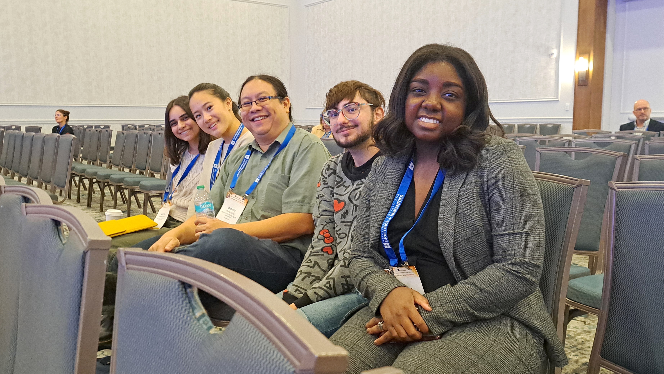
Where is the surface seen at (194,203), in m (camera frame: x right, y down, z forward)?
(-0.66, 0.08, 2.62)

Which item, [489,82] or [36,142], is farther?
[489,82]

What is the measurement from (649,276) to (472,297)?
48 centimetres

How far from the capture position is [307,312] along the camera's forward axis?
163 centimetres

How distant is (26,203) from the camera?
1.14 meters

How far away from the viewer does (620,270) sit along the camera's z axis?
1.45 metres

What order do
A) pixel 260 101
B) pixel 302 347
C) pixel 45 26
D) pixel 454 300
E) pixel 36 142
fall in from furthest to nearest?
pixel 45 26 > pixel 36 142 > pixel 260 101 > pixel 454 300 > pixel 302 347

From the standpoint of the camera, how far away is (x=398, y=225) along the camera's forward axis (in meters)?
1.49

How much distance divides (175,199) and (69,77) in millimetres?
11035

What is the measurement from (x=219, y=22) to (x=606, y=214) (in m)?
14.4

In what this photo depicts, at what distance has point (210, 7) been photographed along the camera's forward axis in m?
14.5

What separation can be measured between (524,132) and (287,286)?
8725 mm

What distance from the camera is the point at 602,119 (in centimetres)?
999

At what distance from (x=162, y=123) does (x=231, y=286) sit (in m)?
14.2

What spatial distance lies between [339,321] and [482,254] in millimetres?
519

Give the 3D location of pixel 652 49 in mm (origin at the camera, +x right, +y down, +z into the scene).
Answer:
(5635, -2417, 9586)

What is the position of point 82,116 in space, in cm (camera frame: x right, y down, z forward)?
(-584, -165, 1277)

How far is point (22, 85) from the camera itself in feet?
39.5

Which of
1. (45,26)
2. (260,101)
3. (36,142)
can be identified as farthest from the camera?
(45,26)

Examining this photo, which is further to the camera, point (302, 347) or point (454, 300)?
point (454, 300)

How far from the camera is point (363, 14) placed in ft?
45.1

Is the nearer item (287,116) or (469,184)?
(469,184)

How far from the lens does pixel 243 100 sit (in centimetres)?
249
